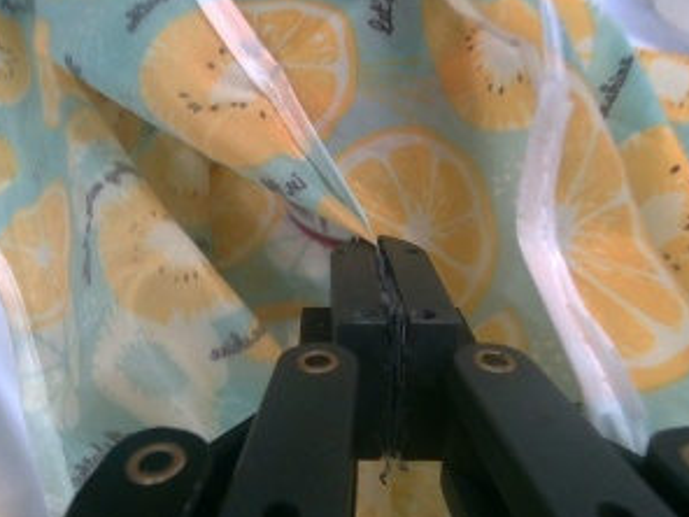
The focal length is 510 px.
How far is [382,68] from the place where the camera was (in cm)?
15.6

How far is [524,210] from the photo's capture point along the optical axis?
114 mm

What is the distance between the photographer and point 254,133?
120 millimetres

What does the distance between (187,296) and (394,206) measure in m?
0.066

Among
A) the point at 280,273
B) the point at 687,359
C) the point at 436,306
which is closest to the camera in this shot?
the point at 436,306

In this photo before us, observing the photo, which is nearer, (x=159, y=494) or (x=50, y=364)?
(x=159, y=494)

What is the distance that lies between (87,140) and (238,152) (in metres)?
0.062

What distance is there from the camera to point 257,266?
17.6 centimetres

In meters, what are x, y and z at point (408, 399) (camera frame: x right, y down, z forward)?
(0.010, 0.022, 0.080)

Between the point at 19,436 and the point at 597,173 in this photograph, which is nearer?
the point at 597,173

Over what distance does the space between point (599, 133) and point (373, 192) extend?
6.2 cm

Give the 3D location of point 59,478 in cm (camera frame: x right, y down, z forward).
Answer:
(-8.1, 6.2, 14.1)

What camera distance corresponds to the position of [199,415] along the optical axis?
0.117m

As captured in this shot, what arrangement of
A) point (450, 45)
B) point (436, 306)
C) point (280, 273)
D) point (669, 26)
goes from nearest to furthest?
point (436, 306), point (450, 45), point (280, 273), point (669, 26)

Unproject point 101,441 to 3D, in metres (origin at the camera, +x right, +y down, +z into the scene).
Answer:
(-0.064, 0.048, 0.131)

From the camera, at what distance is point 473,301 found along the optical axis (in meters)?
0.132

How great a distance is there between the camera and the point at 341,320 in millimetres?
80

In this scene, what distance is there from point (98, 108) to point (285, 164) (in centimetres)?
8.0

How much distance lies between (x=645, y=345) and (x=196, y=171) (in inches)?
5.59

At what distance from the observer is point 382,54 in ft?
0.508

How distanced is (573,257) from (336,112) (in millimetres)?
81

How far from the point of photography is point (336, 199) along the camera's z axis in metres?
0.116

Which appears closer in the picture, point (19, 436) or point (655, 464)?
point (655, 464)
